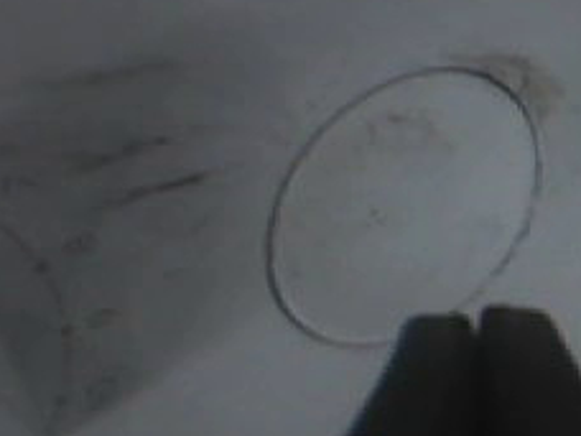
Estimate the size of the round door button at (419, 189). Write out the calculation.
Real span: about 3.6 cm
Edge pixels: (295, 326), (511, 88)
Span in the image = sqrt((511 - 295)^2 + (326 - 88)^2) = 321 px
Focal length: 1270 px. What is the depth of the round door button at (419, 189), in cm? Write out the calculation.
Distance = focal length * real span / span in the image = 1270 * 3.6 / 321 = 14.2 cm
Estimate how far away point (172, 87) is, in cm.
12.2
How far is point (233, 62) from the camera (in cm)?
12.5
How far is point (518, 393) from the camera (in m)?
0.098
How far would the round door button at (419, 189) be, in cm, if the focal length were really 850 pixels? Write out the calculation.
Distance = focal length * real span / span in the image = 850 * 3.6 / 321 = 9.5 cm
